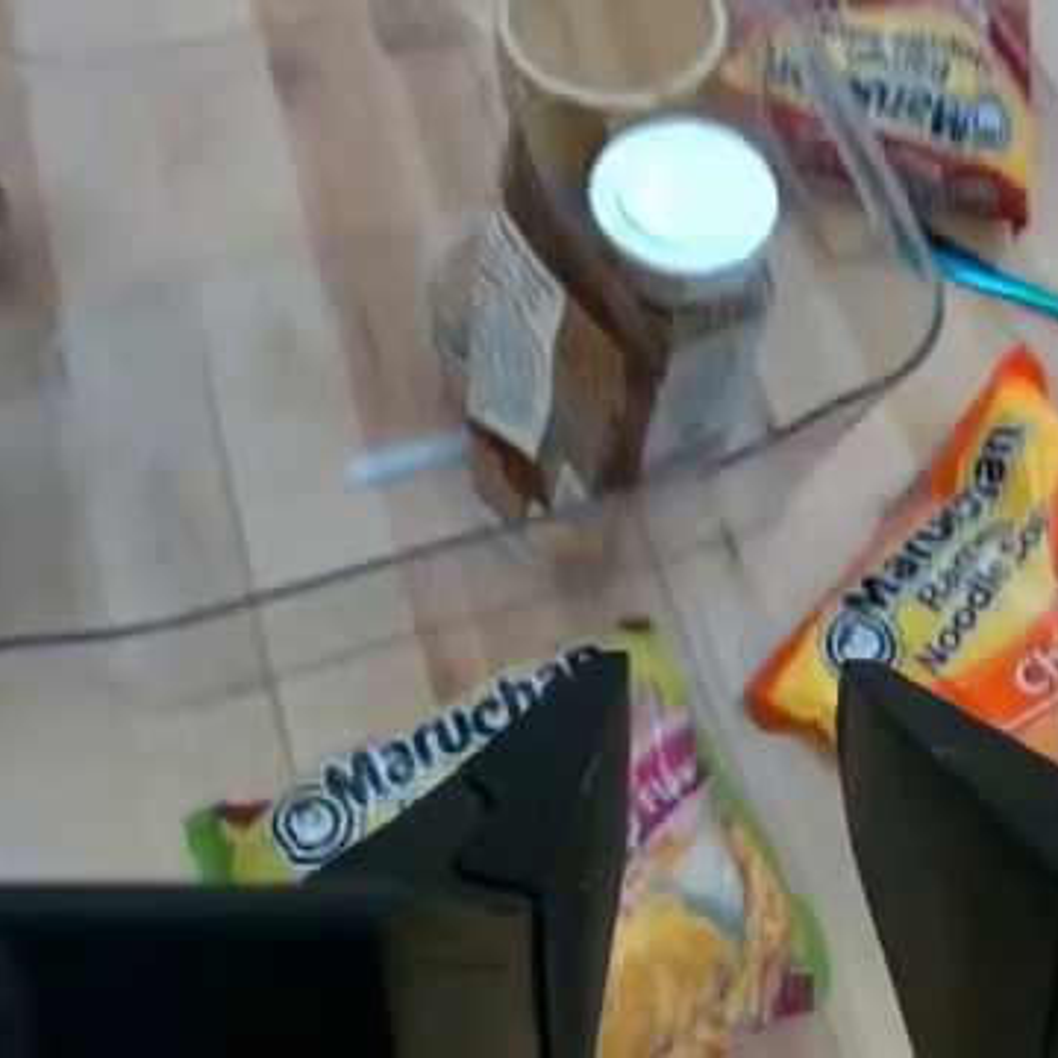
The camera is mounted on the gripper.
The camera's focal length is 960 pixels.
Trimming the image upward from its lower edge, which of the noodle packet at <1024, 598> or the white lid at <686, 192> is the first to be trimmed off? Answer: The noodle packet.
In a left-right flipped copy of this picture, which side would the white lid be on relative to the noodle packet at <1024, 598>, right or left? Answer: Right.
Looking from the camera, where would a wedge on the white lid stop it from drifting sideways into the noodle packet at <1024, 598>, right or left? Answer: Right.
